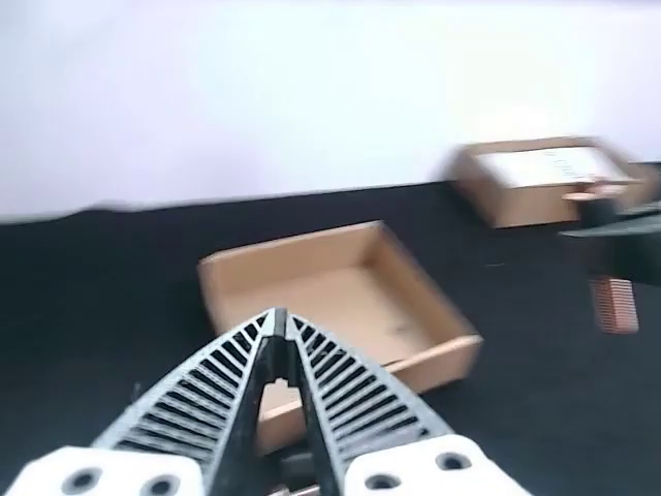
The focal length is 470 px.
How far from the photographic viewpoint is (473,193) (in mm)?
548

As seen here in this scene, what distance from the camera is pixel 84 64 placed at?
0.417 metres

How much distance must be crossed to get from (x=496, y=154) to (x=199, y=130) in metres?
0.343

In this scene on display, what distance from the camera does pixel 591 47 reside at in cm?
52.2

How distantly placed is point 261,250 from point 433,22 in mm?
286

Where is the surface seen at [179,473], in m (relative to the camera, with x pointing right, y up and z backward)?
(-0.020, -0.034, -0.069)

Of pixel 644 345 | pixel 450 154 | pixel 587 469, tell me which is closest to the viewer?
pixel 587 469

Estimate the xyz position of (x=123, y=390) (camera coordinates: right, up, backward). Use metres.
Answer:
(-0.129, -0.098, -0.311)

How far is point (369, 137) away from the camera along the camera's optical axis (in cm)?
52.7

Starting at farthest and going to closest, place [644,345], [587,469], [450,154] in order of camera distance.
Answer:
[450,154], [644,345], [587,469]

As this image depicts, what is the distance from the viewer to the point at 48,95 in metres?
0.424

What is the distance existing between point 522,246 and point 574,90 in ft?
0.677

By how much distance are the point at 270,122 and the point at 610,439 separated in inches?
15.66

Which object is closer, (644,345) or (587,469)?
(587,469)

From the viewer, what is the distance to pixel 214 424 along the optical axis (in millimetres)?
85

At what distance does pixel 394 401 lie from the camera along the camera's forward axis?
0.087m

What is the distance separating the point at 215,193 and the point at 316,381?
17.67 inches

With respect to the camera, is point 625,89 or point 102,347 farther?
point 625,89

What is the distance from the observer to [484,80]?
1.694 ft

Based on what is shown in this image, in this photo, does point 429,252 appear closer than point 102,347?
No

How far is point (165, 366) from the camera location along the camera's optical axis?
329mm

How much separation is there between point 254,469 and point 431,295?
0.188 meters

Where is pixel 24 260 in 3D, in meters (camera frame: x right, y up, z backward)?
(-0.251, -0.017, -0.400)
